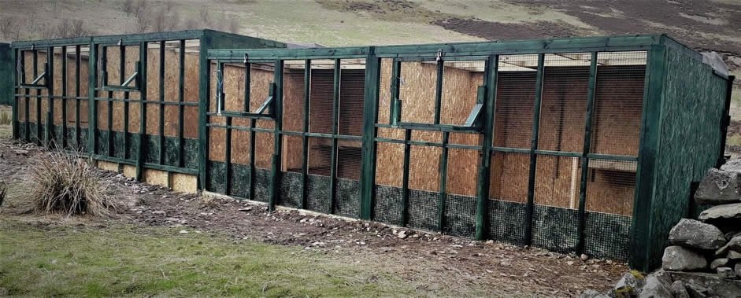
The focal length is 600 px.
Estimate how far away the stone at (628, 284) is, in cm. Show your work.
Opposite edges: (616, 284), (643, 284)
Physical span ≈ 24.0 cm
Apparent span = 643 − 616 = 27 px
Distance = focal length × physical span / apparent span = 600 × 24.0 / 27 = 533.3 cm
